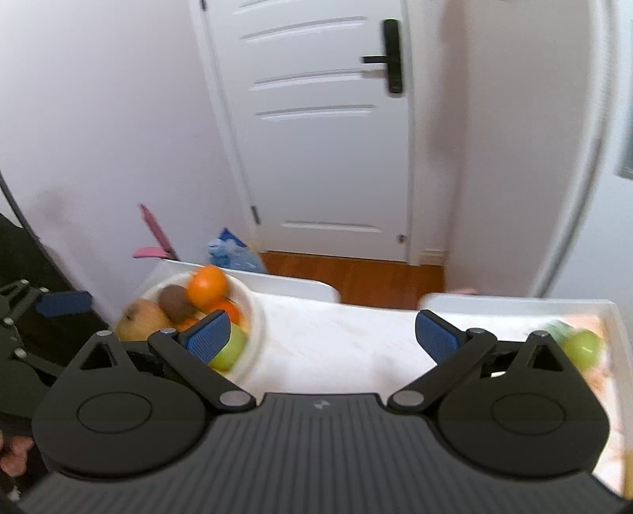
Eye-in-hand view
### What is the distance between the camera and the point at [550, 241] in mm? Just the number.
310

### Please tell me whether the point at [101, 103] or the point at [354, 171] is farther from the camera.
point at [354, 171]

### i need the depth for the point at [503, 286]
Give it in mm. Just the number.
500

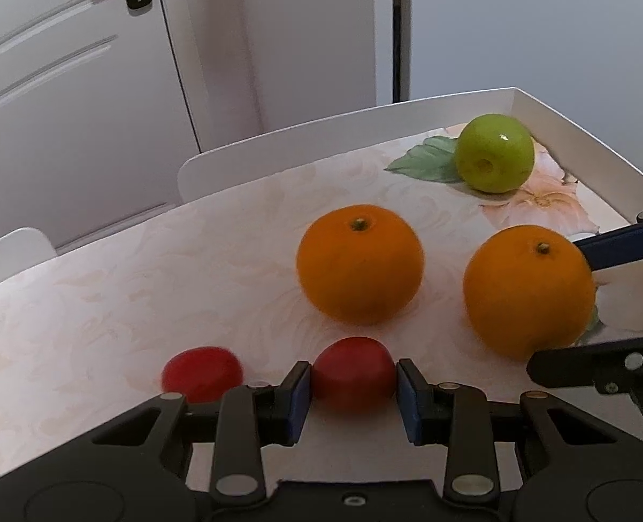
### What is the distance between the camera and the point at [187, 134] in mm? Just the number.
1088

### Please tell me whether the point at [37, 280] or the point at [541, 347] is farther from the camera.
point at [37, 280]

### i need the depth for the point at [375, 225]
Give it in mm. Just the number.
172

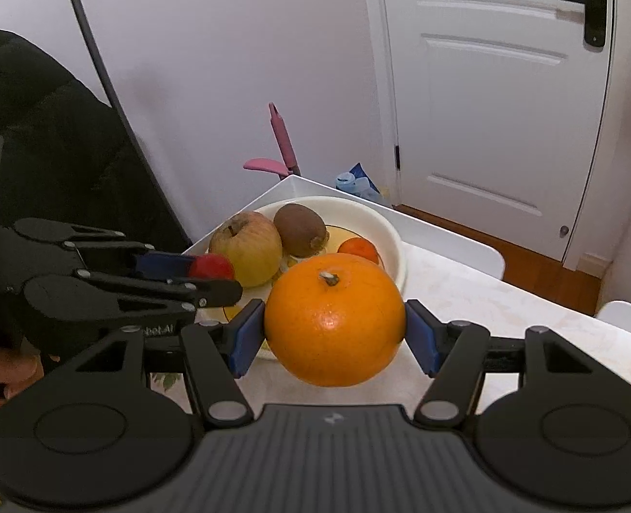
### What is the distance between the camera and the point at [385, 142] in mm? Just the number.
1410

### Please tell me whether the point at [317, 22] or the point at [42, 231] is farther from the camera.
point at [317, 22]

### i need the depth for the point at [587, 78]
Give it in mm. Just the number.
710

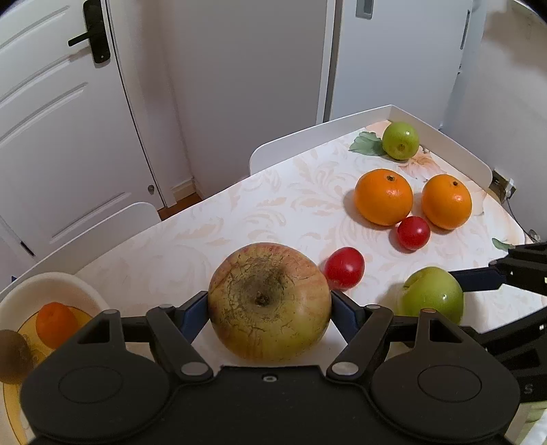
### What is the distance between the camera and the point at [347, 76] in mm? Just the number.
351

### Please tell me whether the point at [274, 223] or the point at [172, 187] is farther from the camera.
point at [172, 187]

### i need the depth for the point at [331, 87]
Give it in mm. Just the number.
358

